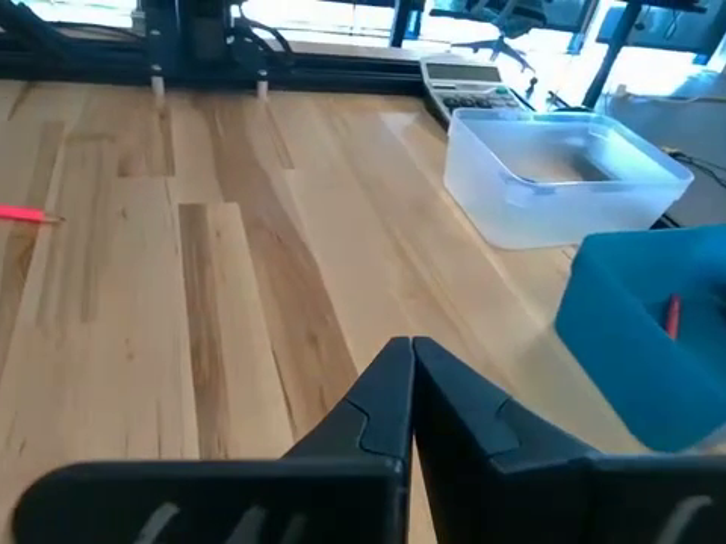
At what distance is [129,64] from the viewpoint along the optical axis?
1.655ft

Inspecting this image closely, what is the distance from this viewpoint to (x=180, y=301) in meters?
0.298

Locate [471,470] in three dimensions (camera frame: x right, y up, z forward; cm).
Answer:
(1.4, -2.6, 6.4)

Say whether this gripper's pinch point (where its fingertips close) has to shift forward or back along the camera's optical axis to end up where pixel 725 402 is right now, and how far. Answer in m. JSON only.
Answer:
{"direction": "forward", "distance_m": 0.118}

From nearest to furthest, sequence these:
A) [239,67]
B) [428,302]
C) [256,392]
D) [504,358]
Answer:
[256,392] < [504,358] < [428,302] < [239,67]

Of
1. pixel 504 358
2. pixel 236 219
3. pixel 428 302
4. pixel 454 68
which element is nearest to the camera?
pixel 504 358

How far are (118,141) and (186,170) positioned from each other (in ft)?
0.236

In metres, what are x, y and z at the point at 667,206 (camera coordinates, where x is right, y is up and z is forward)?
(0.263, 0.057, 0.417)

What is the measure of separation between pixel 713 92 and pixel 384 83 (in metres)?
4.732

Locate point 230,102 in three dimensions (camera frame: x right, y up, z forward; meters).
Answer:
(-0.139, 0.179, 0.517)

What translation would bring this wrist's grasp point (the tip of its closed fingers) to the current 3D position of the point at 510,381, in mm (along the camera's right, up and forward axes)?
(77, -47, 186)

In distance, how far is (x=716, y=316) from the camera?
0.372 meters

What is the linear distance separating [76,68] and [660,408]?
0.570 metres

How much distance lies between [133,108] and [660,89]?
4.371m

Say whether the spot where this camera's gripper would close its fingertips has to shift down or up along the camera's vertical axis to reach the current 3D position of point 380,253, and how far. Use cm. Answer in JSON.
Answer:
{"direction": "up", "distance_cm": 3.3}

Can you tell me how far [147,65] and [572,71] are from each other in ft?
11.692

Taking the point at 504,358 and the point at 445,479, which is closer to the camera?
the point at 445,479

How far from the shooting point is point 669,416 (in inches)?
9.97

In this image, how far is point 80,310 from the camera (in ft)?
0.919

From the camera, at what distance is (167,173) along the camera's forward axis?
15.75 inches

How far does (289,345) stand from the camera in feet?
0.943

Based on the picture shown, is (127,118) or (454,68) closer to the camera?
(127,118)

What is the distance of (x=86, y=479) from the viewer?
0.115ft

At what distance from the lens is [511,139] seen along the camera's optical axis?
48.0 centimetres

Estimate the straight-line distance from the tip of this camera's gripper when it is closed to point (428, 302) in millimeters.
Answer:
228

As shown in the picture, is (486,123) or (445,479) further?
(486,123)

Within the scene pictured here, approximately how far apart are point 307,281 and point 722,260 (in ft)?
1.041
